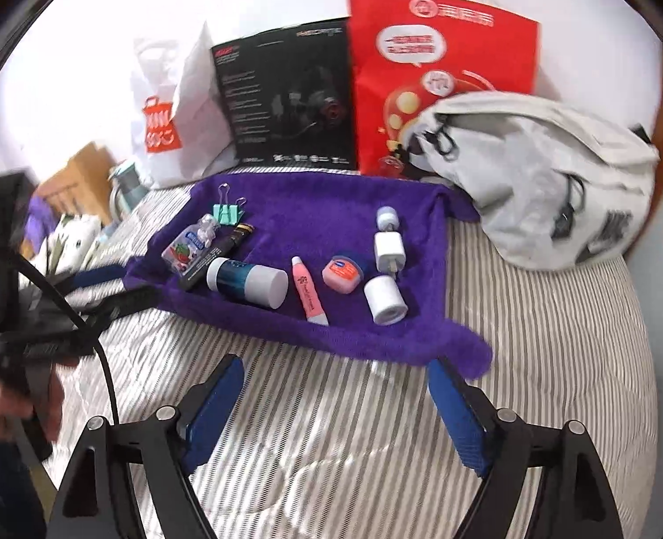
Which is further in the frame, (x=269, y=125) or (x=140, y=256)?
(x=269, y=125)

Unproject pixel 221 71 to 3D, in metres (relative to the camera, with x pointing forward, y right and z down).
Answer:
(0.307, -0.167, -0.304)

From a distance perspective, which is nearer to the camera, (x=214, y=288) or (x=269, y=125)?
(x=214, y=288)

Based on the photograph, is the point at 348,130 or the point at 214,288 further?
the point at 348,130

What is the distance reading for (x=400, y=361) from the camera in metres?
0.19

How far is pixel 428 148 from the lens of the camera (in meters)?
0.27

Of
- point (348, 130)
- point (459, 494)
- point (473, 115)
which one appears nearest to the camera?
point (459, 494)

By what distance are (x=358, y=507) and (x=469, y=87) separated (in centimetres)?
41.6

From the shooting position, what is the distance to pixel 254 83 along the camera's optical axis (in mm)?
317

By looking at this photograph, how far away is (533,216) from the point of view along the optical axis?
0.654ft

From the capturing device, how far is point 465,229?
0.30m

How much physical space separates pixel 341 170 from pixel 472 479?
41.9 cm

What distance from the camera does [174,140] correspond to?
34.7 cm

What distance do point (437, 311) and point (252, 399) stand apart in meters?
0.17

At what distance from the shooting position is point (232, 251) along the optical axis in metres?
0.30

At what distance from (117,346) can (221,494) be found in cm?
21.3

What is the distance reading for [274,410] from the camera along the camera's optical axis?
191 mm

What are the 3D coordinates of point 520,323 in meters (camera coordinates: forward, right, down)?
(0.212, 0.183, 0.049)

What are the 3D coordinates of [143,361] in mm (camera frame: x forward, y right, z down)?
(227, -202, 95)

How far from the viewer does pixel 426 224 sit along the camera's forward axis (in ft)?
0.93

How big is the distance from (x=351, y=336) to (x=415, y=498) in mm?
134

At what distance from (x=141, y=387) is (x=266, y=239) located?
0.719 feet

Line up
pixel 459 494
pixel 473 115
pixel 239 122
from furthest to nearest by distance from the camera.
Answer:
pixel 239 122 → pixel 473 115 → pixel 459 494
